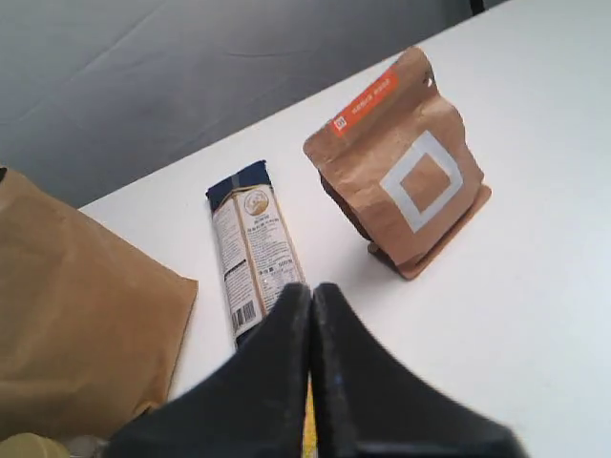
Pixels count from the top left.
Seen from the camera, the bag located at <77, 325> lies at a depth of 380 millimeters.
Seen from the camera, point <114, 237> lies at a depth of 472 millimeters.
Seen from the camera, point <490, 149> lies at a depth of 472 millimeters.
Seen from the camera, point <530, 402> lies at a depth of 332 millimeters.
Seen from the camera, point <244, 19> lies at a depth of 856 millimeters.
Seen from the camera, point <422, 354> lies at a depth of 385 millimeters.
